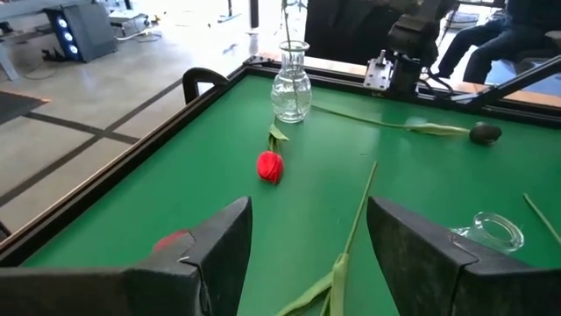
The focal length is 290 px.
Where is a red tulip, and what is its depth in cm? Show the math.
Pixel: (269, 161)
Edges: (265, 180), (274, 152)
Apparent size = √((274 - 265)² + (180 - 152)²) = 29 px
Actual size ≈ 4.1 cm
Depth = focal length × actual size / apparent size = 290 × 4.1 / 29 = 41.0 cm
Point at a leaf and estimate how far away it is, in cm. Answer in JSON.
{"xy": [275, 132], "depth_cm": 46.0}
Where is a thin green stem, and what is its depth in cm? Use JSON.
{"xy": [527, 197], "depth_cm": 39.2}
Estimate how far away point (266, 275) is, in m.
0.294
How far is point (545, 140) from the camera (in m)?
0.512
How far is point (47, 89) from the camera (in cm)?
246.1
